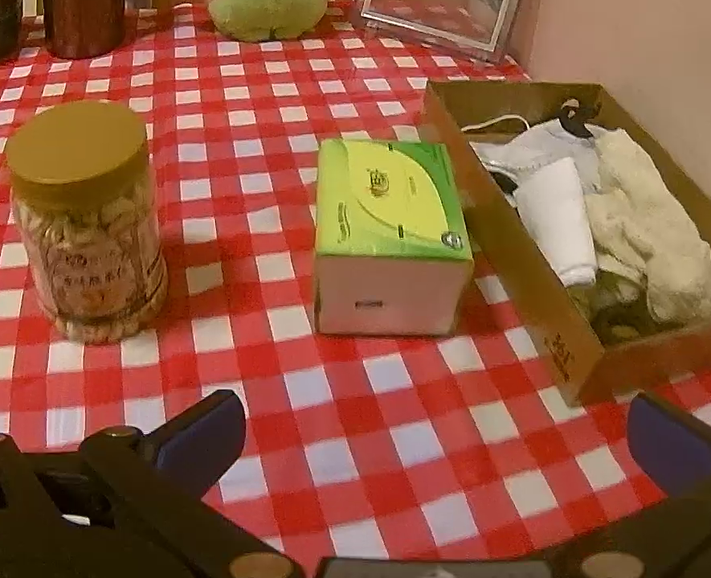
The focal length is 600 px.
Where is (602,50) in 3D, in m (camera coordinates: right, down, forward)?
(0.275, -0.271, 0.602)

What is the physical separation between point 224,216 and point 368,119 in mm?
211

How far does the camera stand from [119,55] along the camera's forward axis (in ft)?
2.22

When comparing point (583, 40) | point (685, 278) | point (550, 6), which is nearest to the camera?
point (685, 278)

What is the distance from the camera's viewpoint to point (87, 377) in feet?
1.24

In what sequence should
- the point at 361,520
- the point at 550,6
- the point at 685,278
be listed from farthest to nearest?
the point at 550,6, the point at 685,278, the point at 361,520

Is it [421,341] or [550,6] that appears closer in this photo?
[421,341]

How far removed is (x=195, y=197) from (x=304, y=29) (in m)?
0.35

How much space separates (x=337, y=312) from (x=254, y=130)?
10.61 inches

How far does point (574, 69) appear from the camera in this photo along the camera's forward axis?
658mm

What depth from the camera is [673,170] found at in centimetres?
51.7

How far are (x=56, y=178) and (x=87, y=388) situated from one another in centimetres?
14.2

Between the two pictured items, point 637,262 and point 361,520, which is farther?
point 637,262

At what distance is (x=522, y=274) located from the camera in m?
0.43

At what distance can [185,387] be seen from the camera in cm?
38.0

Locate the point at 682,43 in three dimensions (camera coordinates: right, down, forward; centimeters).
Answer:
(30.8, -23.5, 47.8)

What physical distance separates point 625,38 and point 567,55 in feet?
0.38

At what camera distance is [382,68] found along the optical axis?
70.5 centimetres

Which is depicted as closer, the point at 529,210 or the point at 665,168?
the point at 529,210

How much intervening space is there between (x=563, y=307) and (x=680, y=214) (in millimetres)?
151

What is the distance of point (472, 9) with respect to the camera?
2.331 ft

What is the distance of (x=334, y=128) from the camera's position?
601mm

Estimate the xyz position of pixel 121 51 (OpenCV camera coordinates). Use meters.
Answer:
(-0.306, -0.292, 0.682)
